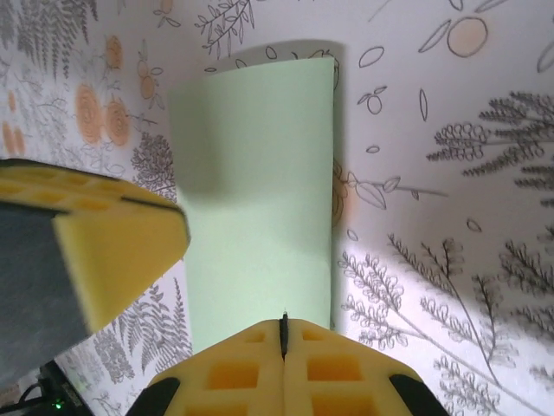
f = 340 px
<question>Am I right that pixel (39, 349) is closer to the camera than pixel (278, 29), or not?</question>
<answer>yes</answer>
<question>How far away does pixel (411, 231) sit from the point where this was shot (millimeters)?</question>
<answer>around 103mm</answer>
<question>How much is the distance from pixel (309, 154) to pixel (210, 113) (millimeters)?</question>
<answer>around 55mm</answer>
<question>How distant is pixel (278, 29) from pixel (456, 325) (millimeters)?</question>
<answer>around 114mm</answer>
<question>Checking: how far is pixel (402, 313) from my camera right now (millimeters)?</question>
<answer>around 111mm</answer>
